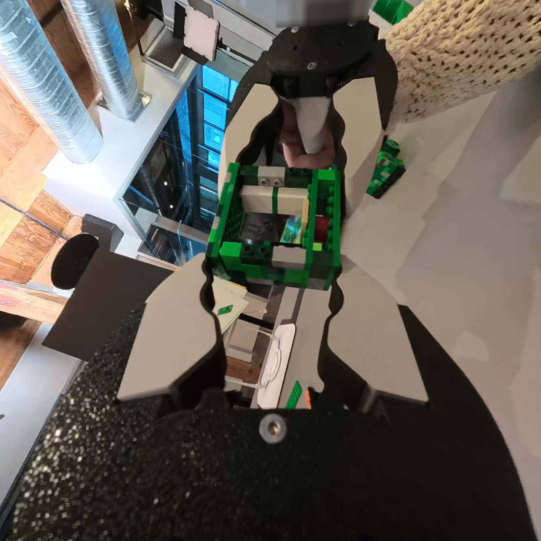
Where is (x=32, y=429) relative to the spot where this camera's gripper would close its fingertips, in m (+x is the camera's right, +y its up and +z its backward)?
(-3.134, -2.102, -2.848)

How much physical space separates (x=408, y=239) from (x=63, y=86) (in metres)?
3.021

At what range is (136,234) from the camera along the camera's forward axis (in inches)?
140.87

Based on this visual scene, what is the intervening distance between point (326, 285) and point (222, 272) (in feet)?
0.188

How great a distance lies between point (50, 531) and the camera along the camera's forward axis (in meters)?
0.038

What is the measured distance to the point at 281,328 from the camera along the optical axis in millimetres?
689

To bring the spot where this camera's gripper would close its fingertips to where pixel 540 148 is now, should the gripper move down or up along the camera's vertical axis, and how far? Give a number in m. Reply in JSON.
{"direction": "up", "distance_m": 0.102}

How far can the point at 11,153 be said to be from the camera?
2.408 metres

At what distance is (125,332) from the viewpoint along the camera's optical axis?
7.6 centimetres

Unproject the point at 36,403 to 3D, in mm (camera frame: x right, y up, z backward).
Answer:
(-3150, -1794, -3059)

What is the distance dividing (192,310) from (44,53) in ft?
9.453

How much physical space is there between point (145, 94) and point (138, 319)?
4027 millimetres

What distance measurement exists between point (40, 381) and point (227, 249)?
15.102ft

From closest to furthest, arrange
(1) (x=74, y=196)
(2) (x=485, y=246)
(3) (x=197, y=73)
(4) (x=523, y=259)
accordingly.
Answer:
(4) (x=523, y=259) → (2) (x=485, y=246) → (1) (x=74, y=196) → (3) (x=197, y=73)

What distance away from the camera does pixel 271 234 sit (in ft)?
12.027

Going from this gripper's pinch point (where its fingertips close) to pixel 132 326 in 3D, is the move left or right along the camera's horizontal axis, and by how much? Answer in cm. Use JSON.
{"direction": "left", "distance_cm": 4.8}

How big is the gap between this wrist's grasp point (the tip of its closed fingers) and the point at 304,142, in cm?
12.6

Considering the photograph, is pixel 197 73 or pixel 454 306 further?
pixel 197 73

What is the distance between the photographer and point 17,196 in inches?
94.19

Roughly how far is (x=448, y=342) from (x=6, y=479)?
16.475 ft

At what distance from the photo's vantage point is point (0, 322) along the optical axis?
9.716 feet

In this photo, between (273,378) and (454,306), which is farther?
(273,378)

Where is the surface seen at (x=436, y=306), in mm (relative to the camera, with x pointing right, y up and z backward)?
(181, -39, -247)

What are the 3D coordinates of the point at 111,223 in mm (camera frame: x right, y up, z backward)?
(-2372, 703, -3379)

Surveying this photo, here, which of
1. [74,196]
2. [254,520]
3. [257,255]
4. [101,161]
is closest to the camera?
[254,520]

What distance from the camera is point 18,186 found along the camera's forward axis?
7.917 ft

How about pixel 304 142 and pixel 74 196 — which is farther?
pixel 74 196
